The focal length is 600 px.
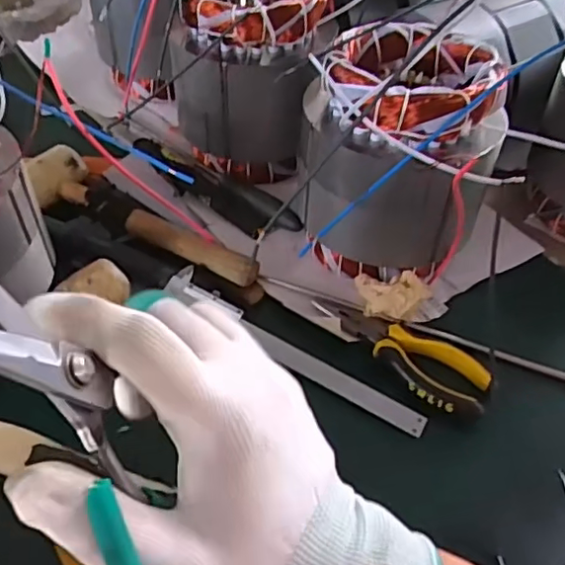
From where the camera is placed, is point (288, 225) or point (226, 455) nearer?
point (226, 455)

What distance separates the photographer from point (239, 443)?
0.203m

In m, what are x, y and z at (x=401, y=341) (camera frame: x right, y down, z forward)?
(0.092, 0.046, 0.469)

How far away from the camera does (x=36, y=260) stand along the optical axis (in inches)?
17.83

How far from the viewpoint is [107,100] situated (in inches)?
28.07

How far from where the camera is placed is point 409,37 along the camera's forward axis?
19.05 inches

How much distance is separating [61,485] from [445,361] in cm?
33.5

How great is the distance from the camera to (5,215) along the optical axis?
40.4 centimetres

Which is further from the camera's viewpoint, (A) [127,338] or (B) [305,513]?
(B) [305,513]

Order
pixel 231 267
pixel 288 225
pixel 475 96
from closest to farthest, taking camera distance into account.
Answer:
pixel 475 96, pixel 231 267, pixel 288 225

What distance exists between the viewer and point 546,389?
0.448 metres

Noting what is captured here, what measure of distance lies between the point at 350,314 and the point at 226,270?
0.356 ft

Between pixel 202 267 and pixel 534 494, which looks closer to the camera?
pixel 534 494

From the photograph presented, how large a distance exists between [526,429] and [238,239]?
0.962ft

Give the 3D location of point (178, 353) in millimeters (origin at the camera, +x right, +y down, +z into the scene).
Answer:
(-34, 23, 200)

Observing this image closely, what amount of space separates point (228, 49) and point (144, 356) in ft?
1.337

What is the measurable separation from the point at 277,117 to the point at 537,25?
0.281 meters

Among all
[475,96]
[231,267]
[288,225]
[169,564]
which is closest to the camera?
[169,564]

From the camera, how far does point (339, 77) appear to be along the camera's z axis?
437mm

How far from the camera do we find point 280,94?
22.48 inches

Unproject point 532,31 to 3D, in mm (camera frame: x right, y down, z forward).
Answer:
(248, -249, 599)

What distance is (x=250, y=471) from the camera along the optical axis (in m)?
0.204

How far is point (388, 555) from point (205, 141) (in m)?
0.450
